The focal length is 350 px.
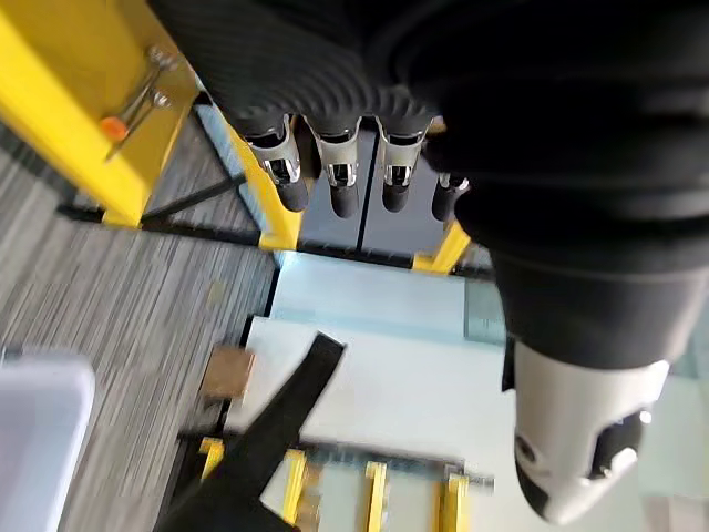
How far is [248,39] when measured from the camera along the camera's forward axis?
69 mm

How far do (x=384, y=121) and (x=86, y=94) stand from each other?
707mm

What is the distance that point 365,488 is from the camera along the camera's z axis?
140.9cm

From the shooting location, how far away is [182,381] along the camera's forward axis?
124.3cm

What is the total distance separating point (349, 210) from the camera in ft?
0.64

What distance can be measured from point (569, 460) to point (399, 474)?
62.95 inches

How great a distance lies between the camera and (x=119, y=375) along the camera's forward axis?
3.200 ft

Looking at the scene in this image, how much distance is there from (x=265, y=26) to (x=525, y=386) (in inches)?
3.38

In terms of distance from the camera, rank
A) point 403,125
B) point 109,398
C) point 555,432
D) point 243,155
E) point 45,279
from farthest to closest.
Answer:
1. point 109,398
2. point 45,279
3. point 243,155
4. point 403,125
5. point 555,432

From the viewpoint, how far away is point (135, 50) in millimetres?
679

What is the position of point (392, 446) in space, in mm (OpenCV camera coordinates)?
(126, 681, 1523)

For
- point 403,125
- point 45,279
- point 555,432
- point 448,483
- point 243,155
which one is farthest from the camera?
point 448,483

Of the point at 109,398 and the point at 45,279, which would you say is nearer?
the point at 45,279

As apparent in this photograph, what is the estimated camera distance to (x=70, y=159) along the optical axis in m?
0.58

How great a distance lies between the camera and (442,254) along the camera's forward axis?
2.232 feet

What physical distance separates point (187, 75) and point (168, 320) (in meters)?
0.70

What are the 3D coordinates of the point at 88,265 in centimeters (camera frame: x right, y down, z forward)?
(-64.6, -4.7, 85.1)

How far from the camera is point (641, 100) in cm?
4.5

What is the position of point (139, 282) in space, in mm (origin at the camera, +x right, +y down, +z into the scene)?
(-623, -9, 1004)

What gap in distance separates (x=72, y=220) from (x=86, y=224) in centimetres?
5.4

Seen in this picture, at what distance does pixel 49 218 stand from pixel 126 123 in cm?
27.9

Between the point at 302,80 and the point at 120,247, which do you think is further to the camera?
the point at 120,247

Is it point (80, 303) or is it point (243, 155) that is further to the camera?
point (80, 303)
